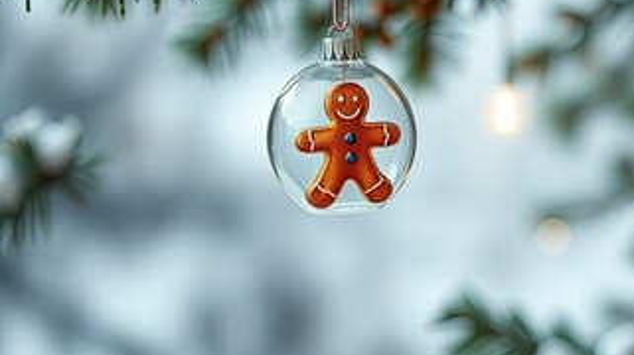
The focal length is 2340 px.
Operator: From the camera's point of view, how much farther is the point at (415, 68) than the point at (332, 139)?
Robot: ~0.48 m.
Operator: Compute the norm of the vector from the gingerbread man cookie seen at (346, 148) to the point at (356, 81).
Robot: ~0.04 m.
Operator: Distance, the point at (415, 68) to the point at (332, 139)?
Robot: ~0.48 m.
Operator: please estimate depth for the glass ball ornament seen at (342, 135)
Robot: ~1.31 m.
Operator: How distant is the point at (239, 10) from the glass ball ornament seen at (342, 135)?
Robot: ~0.45 m.
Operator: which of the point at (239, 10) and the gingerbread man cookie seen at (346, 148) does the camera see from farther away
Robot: The point at (239, 10).
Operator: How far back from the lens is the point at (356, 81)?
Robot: ~1.33 m.
